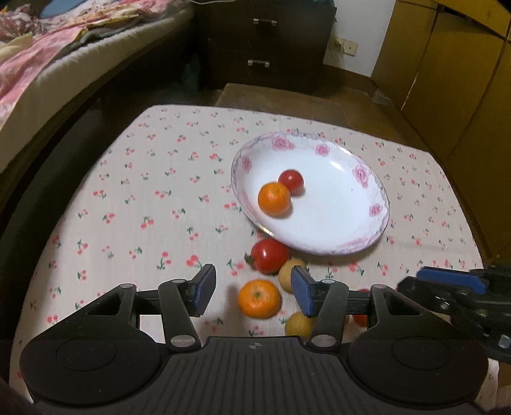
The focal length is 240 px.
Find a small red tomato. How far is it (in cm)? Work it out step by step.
Location: (291, 179)
Edge pixels: (283, 172), (301, 190)
Span in the image = √((301 - 283)² + (190 - 172)²) = 25 px
Physical span ≈ 2.9 cm
Distance = focal length × physical span / span in the image = 240 × 2.9 / 25 = 27.8 cm
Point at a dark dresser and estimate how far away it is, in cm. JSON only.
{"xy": [272, 43], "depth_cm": 81.0}
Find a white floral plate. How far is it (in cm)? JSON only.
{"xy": [339, 215], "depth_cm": 26.6}
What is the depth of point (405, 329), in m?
0.056
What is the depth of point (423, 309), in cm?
6.5
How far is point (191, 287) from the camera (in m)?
0.109
